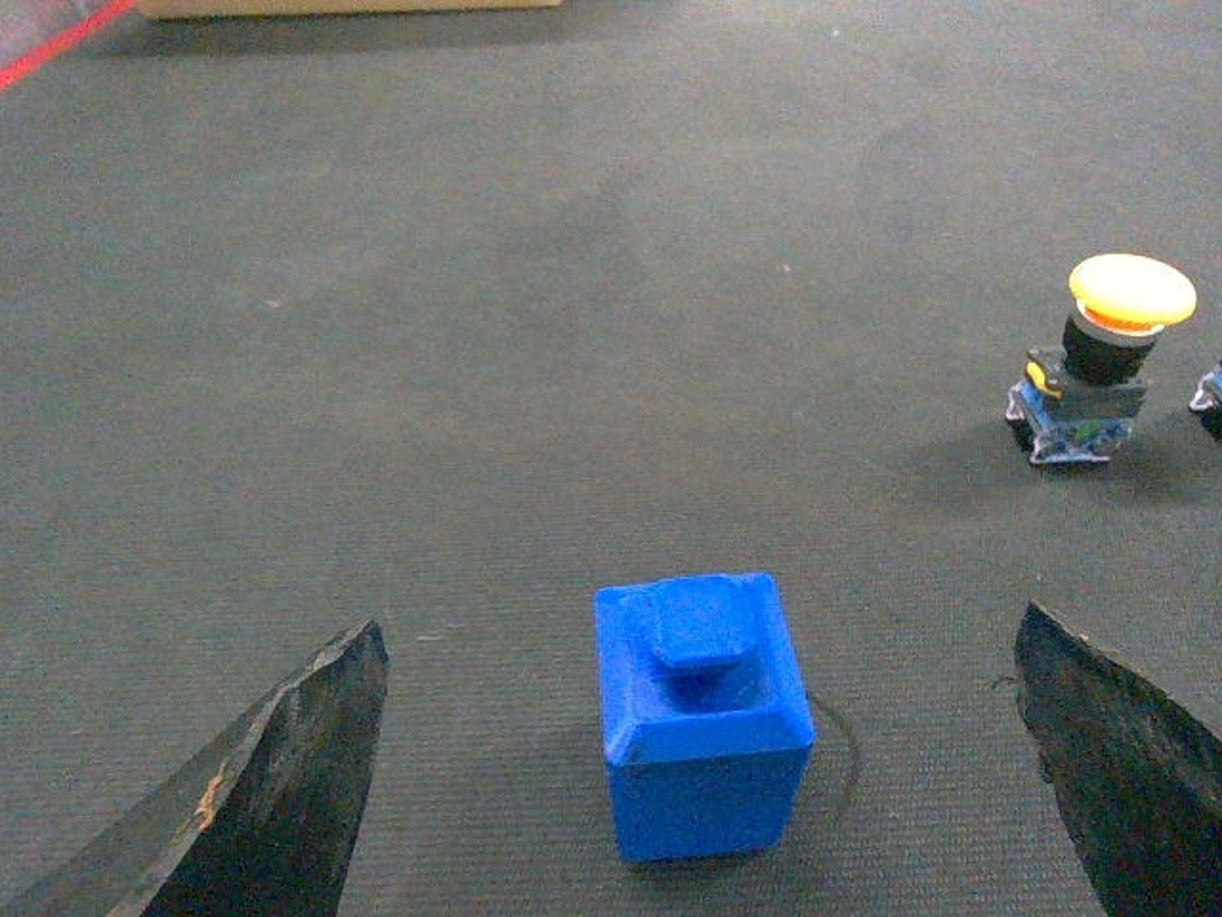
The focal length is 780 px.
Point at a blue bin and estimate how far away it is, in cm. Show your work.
Position in the image: (707, 711)
Opposite edges: (604, 726), (808, 705)
Apparent size = sqrt((808 - 604)^2 + (726 - 705)^2) = 205 px
Actual size: about 4.4 cm
Depth = focal length * actual size / apparent size = 780 * 4.4 / 205 = 16.7 cm
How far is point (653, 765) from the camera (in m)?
0.16
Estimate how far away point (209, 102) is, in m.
0.65
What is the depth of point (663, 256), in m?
0.44
